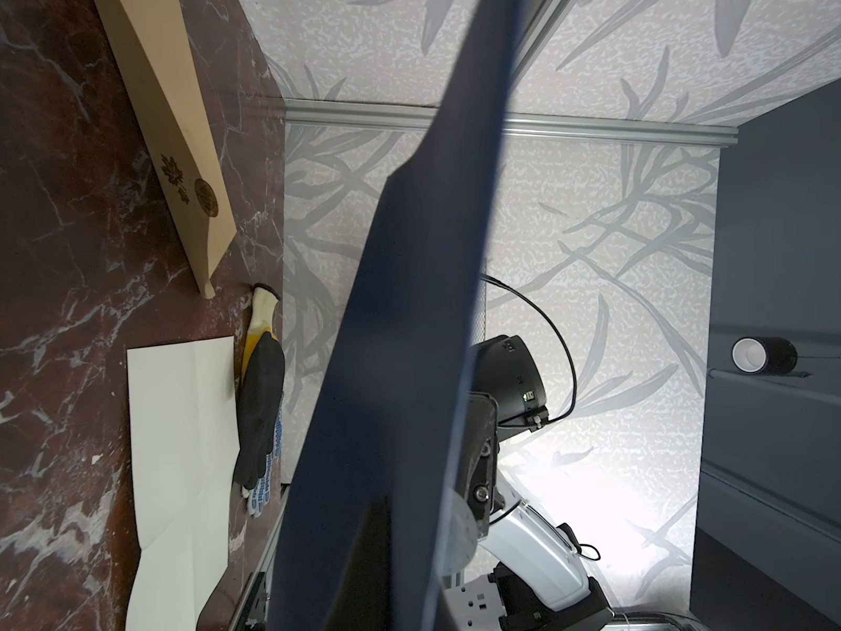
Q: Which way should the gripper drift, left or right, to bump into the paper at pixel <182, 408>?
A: left
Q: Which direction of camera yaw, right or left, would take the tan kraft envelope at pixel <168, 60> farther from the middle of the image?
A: right
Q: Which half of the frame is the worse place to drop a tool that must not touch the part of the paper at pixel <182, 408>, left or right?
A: left
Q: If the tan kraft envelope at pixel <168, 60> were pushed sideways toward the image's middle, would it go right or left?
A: right
